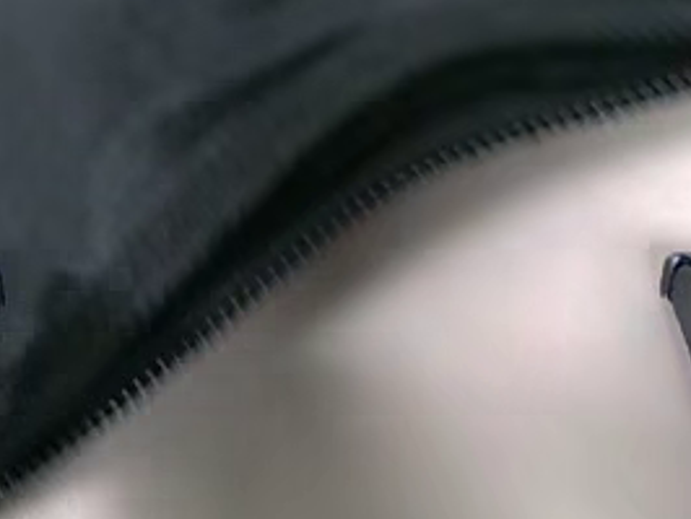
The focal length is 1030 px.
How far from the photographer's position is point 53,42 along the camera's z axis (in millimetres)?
116

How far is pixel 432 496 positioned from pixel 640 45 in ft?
0.167

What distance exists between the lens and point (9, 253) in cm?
11.0

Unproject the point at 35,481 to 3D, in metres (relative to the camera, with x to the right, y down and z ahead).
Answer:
(-0.033, 0.024, 0.107)

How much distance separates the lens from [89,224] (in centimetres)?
10.8

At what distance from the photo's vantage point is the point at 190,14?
11.3cm

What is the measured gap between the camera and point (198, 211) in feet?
0.346

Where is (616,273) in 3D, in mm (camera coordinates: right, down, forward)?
(27, 1, 108)

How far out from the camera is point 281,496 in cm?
10.5

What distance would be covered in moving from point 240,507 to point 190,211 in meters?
0.031

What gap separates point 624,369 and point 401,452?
2.4cm

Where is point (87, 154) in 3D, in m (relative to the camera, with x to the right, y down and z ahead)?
(-0.029, -0.012, 0.111)

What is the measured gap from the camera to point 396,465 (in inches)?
4.12

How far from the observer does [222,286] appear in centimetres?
10.6

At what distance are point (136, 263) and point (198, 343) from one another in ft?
0.035

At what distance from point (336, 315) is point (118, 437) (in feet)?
0.087

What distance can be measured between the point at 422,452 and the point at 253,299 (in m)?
0.023

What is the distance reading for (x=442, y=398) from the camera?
0.106 metres
